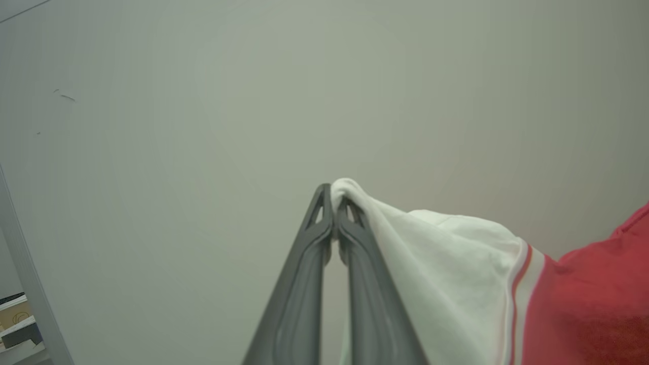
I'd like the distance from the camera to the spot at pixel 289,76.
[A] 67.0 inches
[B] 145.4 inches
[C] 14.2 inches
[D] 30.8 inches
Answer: C
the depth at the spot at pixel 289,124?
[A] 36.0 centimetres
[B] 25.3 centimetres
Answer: A
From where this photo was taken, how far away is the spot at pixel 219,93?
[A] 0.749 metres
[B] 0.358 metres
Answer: B
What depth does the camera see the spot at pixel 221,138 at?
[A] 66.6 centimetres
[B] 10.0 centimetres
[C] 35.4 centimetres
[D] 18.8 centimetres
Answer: C
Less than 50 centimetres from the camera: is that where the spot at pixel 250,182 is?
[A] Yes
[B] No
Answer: A
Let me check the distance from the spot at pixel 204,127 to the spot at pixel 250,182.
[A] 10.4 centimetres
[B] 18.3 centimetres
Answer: A
